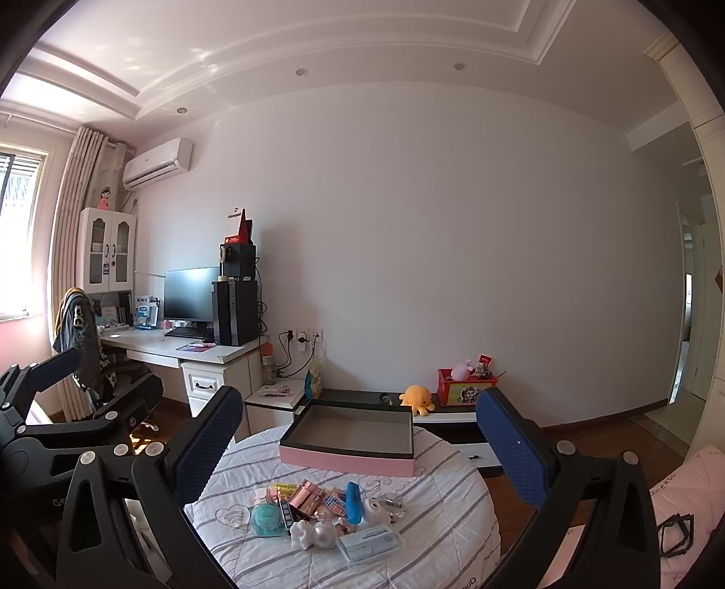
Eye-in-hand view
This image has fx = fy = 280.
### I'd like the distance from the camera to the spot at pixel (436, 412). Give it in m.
roughly 1.427 metres

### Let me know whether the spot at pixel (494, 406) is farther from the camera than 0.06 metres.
yep

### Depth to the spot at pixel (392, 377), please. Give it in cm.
roughly 172.8 centimetres

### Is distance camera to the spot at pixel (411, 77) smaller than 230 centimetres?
yep

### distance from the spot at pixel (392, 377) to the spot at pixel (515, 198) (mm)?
roughly 1451 millimetres

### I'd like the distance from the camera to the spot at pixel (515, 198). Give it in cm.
roughly 154.1 centimetres

